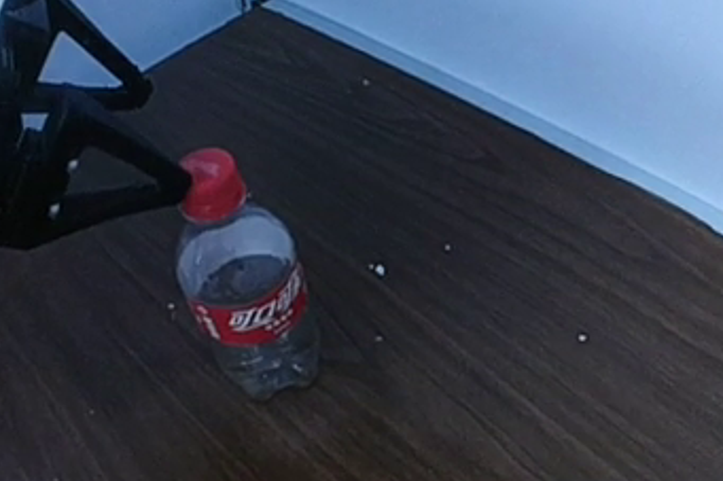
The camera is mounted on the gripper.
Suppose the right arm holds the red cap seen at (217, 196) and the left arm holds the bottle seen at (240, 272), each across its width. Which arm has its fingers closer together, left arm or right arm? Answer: Right arm
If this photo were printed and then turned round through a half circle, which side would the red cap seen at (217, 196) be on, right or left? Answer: Right
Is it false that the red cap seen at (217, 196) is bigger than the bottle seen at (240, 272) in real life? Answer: Yes
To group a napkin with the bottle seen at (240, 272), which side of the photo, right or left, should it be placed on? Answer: Left
